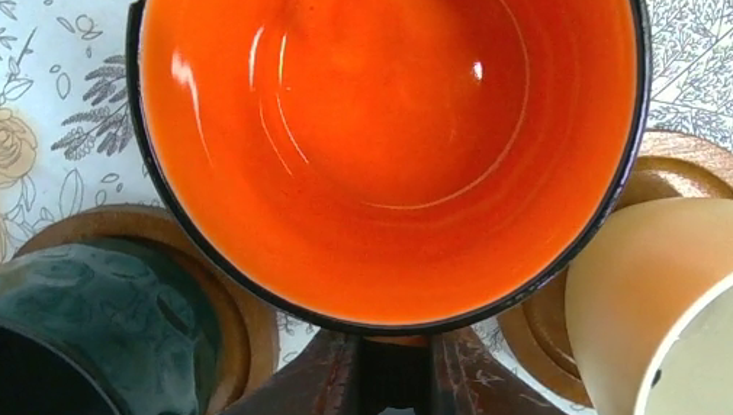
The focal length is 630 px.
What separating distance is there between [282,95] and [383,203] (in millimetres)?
35

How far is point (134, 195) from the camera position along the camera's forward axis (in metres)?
0.24

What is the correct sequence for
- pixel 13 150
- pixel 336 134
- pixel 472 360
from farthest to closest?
pixel 13 150 → pixel 336 134 → pixel 472 360

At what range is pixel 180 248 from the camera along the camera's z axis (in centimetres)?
23.4

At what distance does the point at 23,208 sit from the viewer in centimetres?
24.6

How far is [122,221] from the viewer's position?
9.22 inches

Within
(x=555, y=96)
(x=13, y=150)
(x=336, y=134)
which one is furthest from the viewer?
(x=13, y=150)

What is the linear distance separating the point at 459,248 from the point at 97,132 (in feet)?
0.54

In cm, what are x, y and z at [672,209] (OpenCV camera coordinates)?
(9.2, 0.1, 18.0)

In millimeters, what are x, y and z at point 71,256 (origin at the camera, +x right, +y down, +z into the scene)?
(-93, 16, 205)

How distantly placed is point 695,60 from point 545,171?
0.423 ft

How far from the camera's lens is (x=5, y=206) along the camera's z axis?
0.808 feet

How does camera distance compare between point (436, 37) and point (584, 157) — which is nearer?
point (584, 157)

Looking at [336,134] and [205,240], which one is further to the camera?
[336,134]

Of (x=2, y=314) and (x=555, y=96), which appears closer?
(x=555, y=96)

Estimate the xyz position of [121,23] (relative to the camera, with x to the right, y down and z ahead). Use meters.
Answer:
(-0.086, -0.064, 0.230)

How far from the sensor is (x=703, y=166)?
215 millimetres

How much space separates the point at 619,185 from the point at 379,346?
0.186 feet

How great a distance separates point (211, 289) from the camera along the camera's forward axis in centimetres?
23.5

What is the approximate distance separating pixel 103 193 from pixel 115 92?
38mm

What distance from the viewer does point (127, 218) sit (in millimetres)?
234

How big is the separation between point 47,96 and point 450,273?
0.18 m

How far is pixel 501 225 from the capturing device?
128 millimetres
